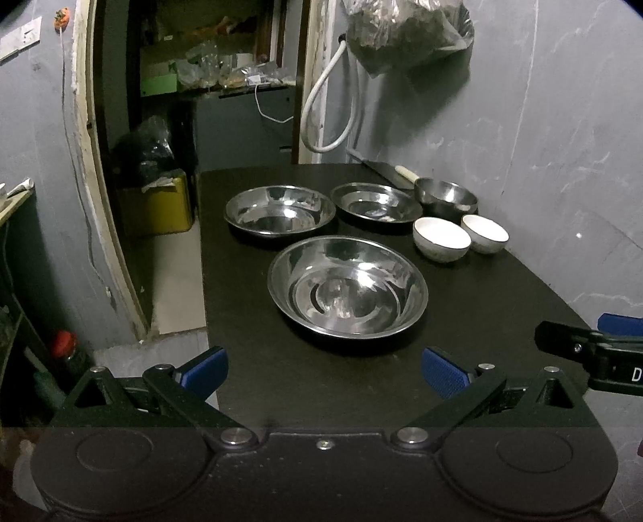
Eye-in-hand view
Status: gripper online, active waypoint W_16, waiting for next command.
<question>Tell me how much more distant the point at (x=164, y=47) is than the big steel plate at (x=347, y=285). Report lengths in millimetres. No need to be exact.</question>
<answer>Around 974 millimeters deeper.</answer>
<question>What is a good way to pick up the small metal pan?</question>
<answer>Grip it by its handle.</answer>
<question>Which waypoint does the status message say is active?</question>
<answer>The active waypoint is W_16.</answer>
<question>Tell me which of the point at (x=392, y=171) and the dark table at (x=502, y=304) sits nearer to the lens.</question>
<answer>The dark table sits closer.</answer>
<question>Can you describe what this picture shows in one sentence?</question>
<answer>Shiny metal dishes, a small pan and two white bowls sit on a dark table against a grey marbled wall, with a doorway to another room behind and black gripper parts in the foreground.</answer>
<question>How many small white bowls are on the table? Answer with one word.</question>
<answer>Two</answer>
